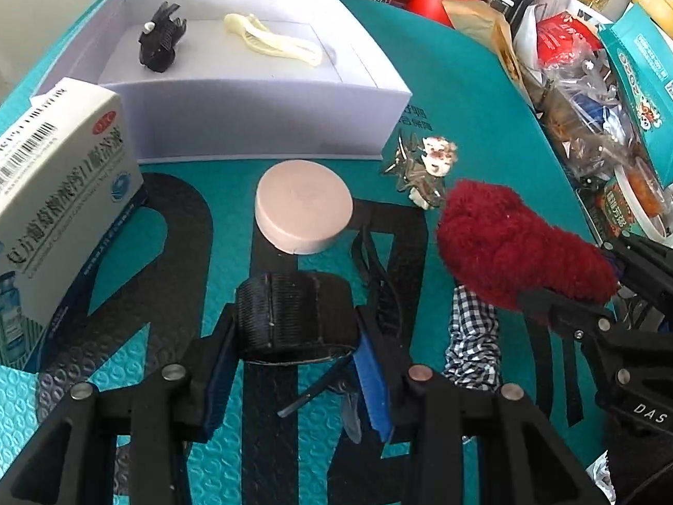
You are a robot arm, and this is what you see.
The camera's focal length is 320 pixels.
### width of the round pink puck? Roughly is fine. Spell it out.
Fifty millimetres.

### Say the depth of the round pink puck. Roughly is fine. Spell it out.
One hundred sixty-two millimetres.

